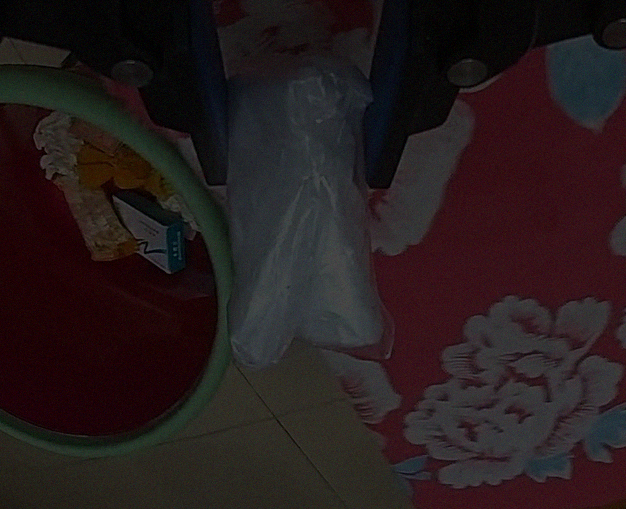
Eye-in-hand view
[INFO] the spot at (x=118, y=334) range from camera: 0.393 metres
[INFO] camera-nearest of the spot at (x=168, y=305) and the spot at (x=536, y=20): The spot at (x=536, y=20)
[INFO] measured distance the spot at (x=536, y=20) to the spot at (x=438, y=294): 0.152 metres
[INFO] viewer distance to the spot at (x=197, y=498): 1.286 metres
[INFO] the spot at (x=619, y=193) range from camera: 0.177 metres
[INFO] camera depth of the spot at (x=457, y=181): 0.184 metres
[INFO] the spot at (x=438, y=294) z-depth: 0.210 metres
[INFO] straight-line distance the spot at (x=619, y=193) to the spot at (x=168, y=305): 0.349 metres
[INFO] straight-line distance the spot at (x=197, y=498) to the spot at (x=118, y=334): 1.083 metres
